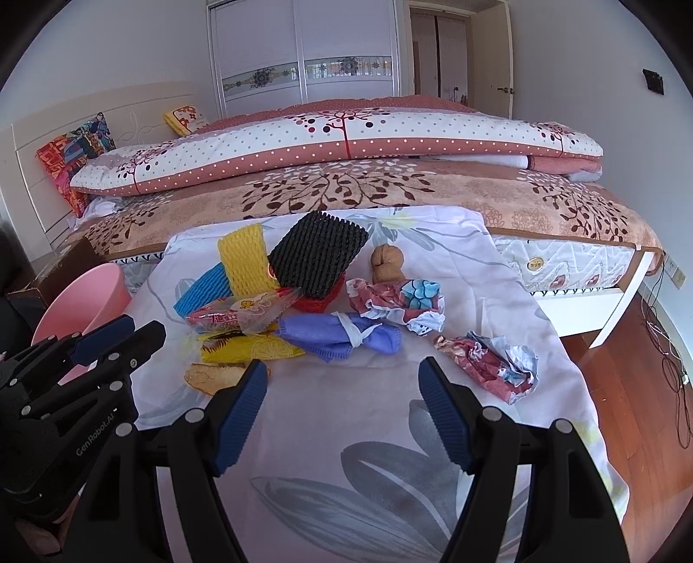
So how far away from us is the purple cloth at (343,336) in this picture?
193 mm
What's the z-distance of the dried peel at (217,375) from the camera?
194 mm
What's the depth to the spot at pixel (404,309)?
183 mm
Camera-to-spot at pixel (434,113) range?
513 mm
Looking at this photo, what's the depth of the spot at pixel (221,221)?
421 mm
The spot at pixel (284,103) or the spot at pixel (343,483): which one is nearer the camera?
The spot at pixel (343,483)
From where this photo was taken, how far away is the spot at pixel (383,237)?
328 mm
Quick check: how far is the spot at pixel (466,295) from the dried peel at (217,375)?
237 mm
